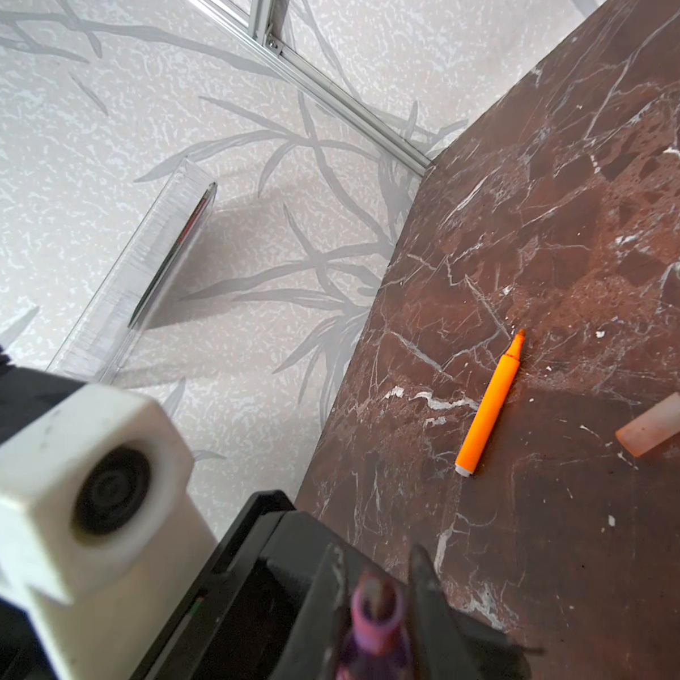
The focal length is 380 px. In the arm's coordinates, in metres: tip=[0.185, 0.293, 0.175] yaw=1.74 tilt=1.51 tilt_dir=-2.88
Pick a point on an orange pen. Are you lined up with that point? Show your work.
Orange pen: at (489, 409)
Going straight down, the gripper lands at: (366, 561)
Gap right in the picture ≈ -0.046 m (measured in the arm's xy plane; from this camera angle, the point appears right of the landing spot)
Gap up in the picture ≈ 0.179 m
Picture right, in the arm's axes = (cos(yaw), sin(yaw)) = (cos(1.74), sin(1.74)) = (-0.168, 0.986)
Picture up, in the arm's axes = (-sin(yaw), cos(yaw)) = (-0.986, -0.168)
Move = gap right × picture right + gap up × picture up = -0.046 × (-0.168, 0.986) + 0.179 × (-0.986, -0.168) = (-0.169, -0.075) m
New position = tip + move = (0.185, 0.293) + (-0.169, -0.075) = (0.016, 0.218) m
Distance to move = √((-0.169)² + (-0.075)²) = 0.185 m
Lined up (within 0.02 m)? 0.185 ≥ 0.02, so no
